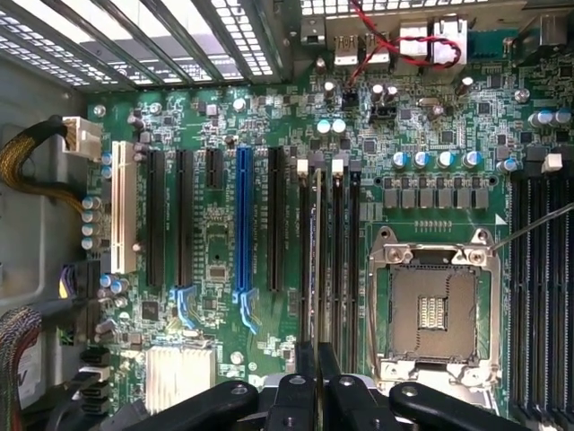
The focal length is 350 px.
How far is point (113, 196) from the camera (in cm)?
22.8
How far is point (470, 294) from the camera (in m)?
0.209
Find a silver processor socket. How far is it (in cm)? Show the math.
Location: (435, 310)
Edges: (366, 317), (498, 320)
Apparent size = sqrt((498 - 366)**2 + (320 - 317)**2) = 132 px
Real size ~ 7.7 cm
Depth = focal length * real size / apparent size = 350 * 7.7 / 132 = 20.4 cm
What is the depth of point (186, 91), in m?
0.237
